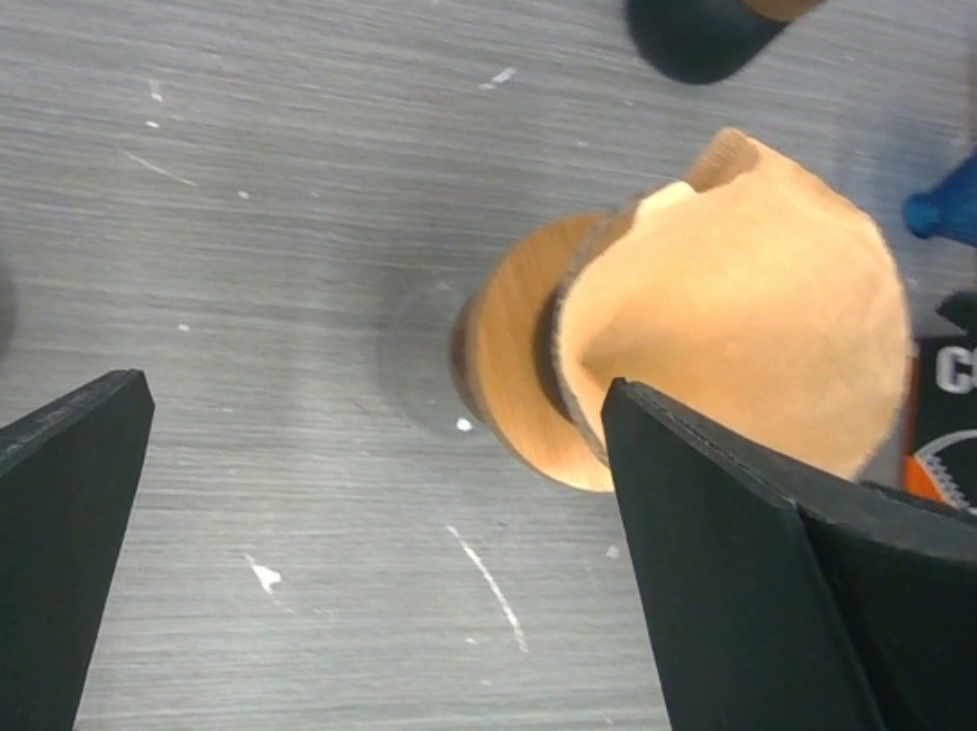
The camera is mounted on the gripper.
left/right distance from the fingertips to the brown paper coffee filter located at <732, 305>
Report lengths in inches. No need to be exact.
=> It's 4in right.
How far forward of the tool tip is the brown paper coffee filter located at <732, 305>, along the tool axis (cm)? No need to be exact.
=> Something like 7cm.
